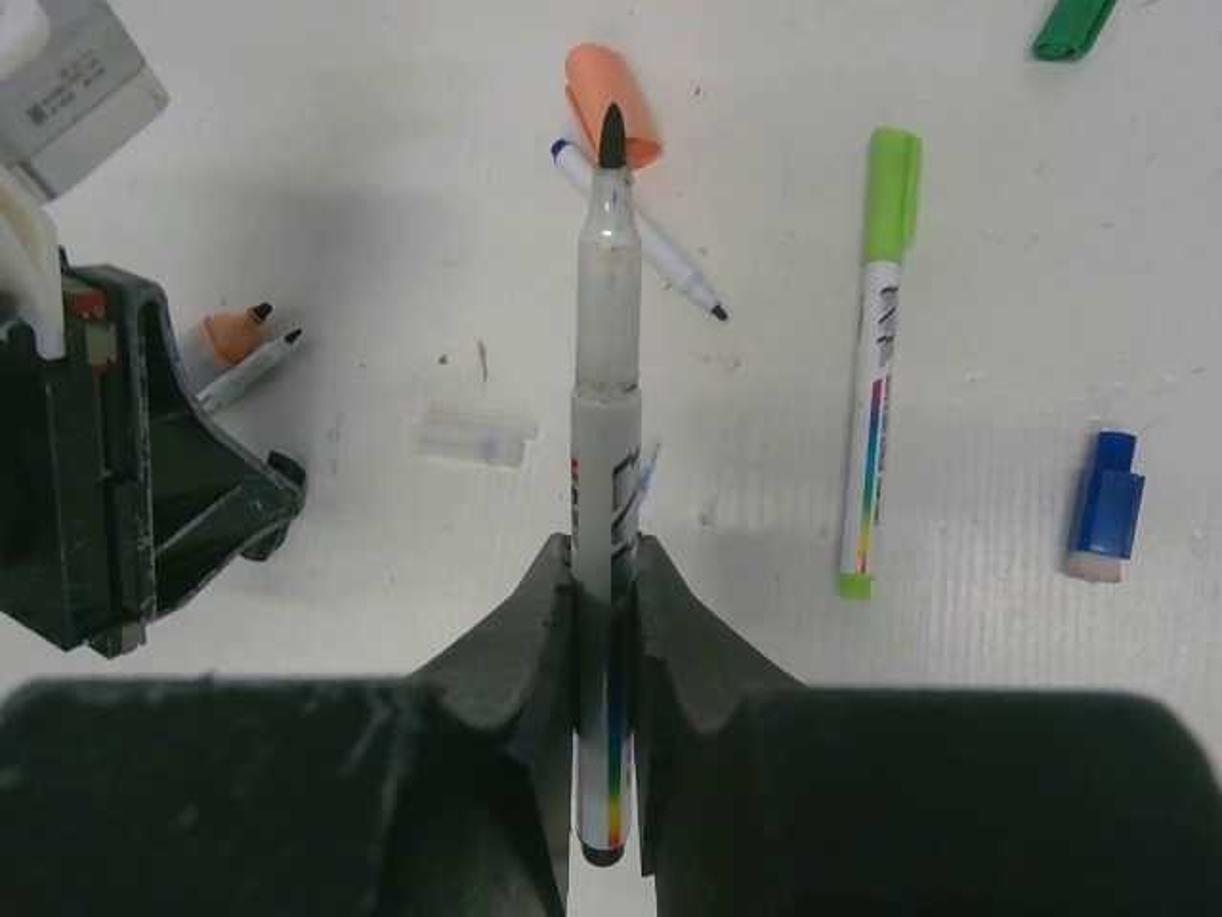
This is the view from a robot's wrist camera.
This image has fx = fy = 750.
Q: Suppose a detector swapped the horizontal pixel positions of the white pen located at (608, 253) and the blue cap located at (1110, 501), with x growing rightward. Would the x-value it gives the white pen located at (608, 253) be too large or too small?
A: too large
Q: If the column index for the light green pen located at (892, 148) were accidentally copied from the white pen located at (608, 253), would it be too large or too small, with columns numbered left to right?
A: too small
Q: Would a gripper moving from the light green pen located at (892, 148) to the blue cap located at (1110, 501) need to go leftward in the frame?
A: no
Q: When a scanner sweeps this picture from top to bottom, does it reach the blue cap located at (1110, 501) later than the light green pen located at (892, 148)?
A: yes
